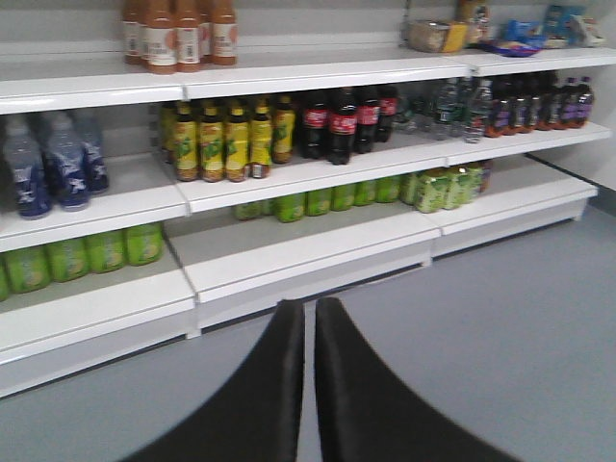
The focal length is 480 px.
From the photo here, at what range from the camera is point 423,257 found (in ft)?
5.659

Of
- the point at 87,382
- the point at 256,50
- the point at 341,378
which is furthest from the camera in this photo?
the point at 256,50

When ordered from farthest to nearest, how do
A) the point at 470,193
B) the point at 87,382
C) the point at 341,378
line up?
the point at 470,193 → the point at 87,382 → the point at 341,378

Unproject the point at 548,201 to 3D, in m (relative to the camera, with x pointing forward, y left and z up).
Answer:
(1.959, -0.992, 0.057)

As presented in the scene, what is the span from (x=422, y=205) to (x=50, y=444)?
4.360 ft

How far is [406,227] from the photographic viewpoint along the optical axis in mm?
1673

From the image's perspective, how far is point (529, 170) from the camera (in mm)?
2195

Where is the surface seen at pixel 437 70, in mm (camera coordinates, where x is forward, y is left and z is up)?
(1366, -377, 414)

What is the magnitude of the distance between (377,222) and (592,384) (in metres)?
0.794

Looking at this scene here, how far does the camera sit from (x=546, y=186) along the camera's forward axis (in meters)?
2.074

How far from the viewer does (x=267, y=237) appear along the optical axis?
1552 mm

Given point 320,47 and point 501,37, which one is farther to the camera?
point 501,37

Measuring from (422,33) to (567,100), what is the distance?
72.3 centimetres

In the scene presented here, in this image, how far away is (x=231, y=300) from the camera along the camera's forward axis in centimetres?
138.5

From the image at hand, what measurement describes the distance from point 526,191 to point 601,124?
18.62 inches

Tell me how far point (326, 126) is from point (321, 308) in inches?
52.62

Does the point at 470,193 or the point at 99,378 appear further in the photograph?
the point at 470,193

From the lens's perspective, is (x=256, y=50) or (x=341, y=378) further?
(x=256, y=50)

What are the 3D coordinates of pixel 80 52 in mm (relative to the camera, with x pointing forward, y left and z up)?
(1206, 563, 410)

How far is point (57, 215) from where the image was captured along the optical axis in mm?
1114

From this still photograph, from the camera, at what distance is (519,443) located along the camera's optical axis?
1.210m

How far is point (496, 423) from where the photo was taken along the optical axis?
49.19 inches

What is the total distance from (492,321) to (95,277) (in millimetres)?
1216
